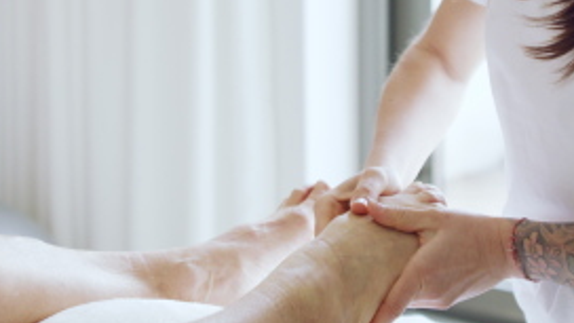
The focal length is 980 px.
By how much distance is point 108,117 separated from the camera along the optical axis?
2182mm

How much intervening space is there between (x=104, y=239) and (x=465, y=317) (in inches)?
32.2

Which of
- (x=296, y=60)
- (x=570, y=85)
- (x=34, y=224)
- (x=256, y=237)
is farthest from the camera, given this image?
(x=34, y=224)

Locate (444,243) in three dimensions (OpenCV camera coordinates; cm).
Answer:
(17, 9, 108)

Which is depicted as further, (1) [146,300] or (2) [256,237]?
(2) [256,237]

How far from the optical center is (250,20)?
1.93 m

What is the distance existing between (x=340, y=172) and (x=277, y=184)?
0.13 meters

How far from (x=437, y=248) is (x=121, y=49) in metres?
1.22

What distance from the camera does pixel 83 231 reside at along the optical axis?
2.30 m

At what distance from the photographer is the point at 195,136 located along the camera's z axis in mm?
1992

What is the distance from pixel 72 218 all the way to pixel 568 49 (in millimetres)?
1560

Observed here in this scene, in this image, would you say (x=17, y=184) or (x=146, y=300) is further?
(x=17, y=184)

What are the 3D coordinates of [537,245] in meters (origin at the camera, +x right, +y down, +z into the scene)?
(0.25, 0.08, 0.99)

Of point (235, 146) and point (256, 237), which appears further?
point (235, 146)

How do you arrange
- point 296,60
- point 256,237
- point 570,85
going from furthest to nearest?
point 296,60 > point 256,237 > point 570,85

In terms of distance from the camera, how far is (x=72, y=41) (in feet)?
7.31

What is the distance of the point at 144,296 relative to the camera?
1.27 m

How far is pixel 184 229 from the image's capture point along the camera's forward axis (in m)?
2.05

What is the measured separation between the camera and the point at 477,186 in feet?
6.97

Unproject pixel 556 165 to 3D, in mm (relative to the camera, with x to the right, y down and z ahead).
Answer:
(295, 4, 1077)

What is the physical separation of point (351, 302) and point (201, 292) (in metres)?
0.30

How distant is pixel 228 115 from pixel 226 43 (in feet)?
0.48

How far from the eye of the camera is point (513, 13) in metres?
1.10
